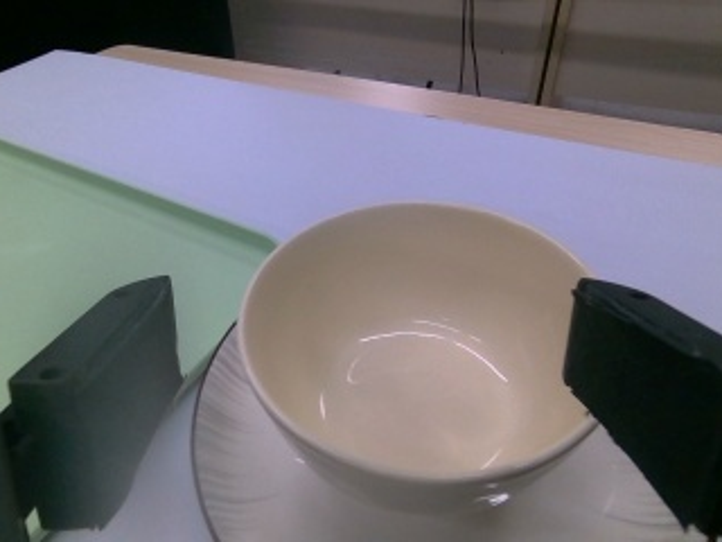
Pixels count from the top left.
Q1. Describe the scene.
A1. An empty bowl sits on a plate on a pale tabletop, with part of a tray to the left. Two dark gripper fingers reach in from either side. Behind the table are a plain wall and some thin hanging cables.

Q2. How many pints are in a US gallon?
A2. Eight pints

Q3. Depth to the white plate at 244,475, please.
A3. 17.9 cm.

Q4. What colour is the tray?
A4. The tray is light green.

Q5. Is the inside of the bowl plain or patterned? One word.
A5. Plain

